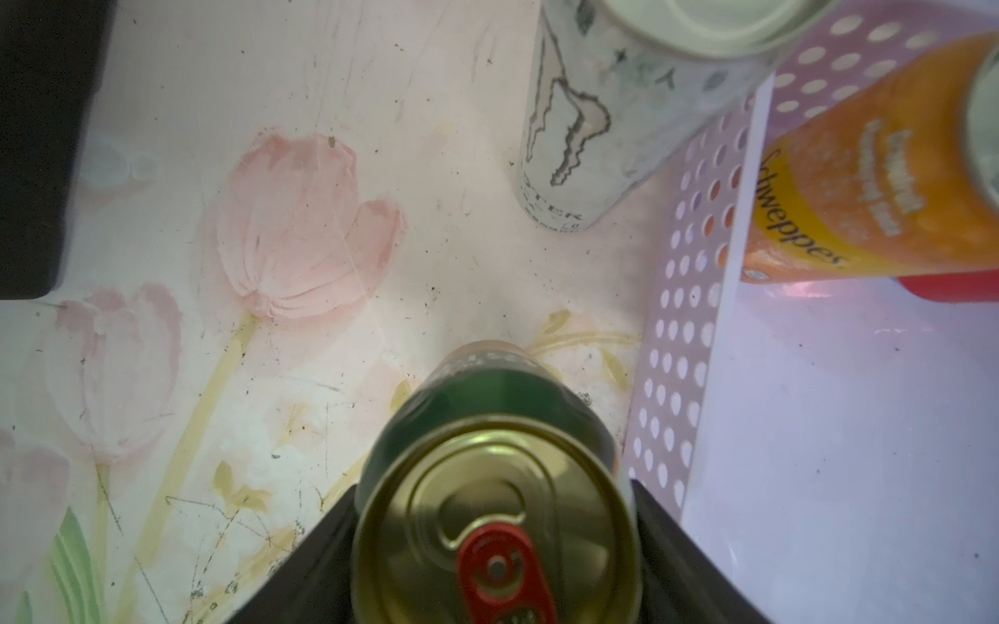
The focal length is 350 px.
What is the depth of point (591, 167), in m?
0.109
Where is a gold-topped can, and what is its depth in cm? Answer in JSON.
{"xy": [497, 536], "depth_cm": 6.6}
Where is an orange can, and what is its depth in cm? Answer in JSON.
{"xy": [879, 183], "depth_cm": 10.4}
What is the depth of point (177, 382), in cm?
21.1
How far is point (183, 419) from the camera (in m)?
0.211
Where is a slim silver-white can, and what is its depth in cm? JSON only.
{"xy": [643, 68], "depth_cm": 6.8}
